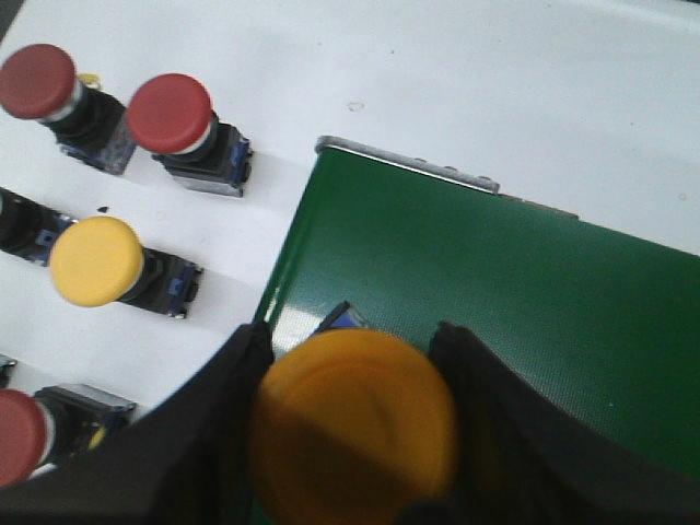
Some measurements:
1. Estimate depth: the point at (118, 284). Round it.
It's 0.22 metres away.
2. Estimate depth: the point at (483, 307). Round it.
It's 0.22 metres away.
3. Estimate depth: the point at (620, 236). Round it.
It's 0.23 metres away.
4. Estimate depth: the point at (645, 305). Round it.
It's 0.22 metres away.
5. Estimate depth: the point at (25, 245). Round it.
It's 0.27 metres away.
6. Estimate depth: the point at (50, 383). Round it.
It's 0.28 metres away.
